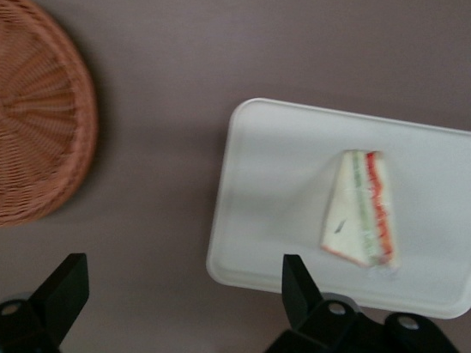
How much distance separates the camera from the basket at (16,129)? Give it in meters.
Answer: about 0.431 m
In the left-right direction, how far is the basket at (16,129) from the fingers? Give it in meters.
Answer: 0.241 m to the left
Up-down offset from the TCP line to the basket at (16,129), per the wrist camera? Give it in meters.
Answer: 0.036 m up
